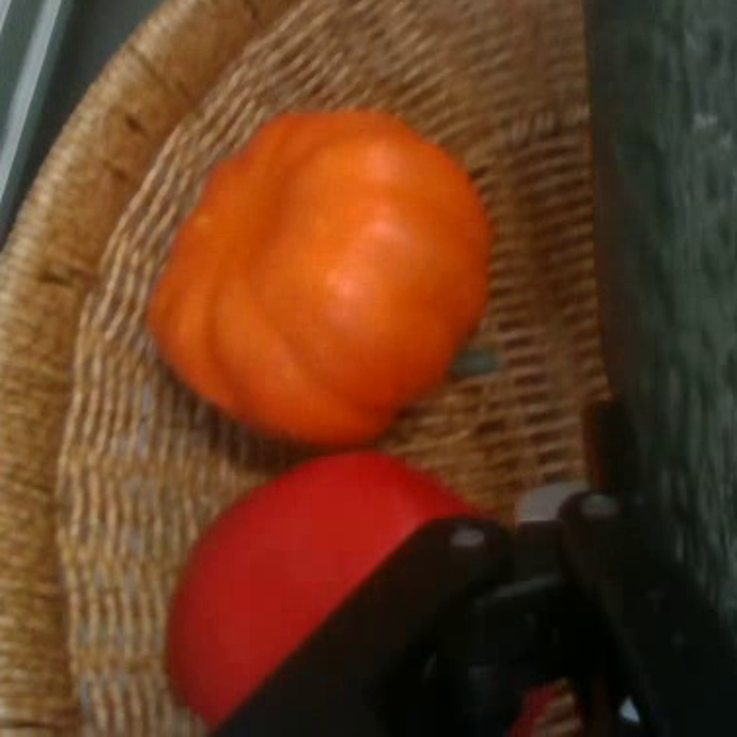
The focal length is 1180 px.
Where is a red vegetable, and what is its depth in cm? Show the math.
Location: (295, 574)
Opposite edges: (168, 661), (406, 465)
Apparent size = √((406 - 168)² + (661 - 465)²) = 308 px
Physical size ≈ 5.9 cm
Distance = focal length × physical size / apparent size = 1180 × 5.9 / 308 = 22.6 cm
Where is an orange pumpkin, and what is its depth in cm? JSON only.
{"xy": [320, 275], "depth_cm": 23.5}
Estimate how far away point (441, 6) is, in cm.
29.3
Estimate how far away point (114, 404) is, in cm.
27.0
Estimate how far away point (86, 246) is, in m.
0.27
